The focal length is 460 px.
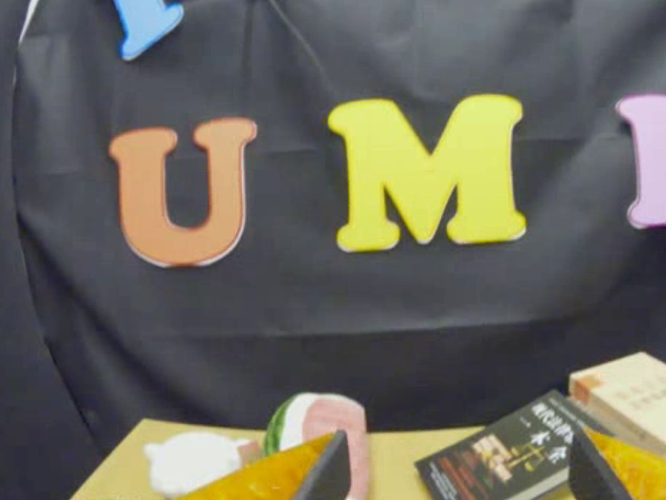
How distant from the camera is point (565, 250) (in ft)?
2.55

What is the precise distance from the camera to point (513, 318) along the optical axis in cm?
81.2

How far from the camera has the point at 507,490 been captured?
0.49 meters

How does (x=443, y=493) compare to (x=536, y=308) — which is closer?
(x=443, y=493)

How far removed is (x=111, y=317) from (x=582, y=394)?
3.073ft

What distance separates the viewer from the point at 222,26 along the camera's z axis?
2.673 feet

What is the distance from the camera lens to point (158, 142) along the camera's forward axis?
86.9 centimetres

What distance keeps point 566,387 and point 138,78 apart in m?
1.16

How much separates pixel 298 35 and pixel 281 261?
1.604 ft

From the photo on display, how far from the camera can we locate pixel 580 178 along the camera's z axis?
0.76 metres

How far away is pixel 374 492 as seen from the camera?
623 millimetres

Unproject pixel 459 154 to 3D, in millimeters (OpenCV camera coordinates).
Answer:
(220, -198, 789)

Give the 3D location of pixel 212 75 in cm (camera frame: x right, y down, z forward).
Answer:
(-26.2, -38.1, 83.7)

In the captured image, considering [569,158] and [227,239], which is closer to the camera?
[569,158]

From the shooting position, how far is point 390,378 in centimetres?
86.4

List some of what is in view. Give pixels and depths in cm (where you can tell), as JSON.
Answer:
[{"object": "white soft toy", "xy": [194, 460], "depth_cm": 58.1}, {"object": "dark book", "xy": [502, 462], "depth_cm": 54.4}, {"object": "watermelon-patterned plush", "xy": [327, 424]}]

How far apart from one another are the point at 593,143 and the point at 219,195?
0.72 m
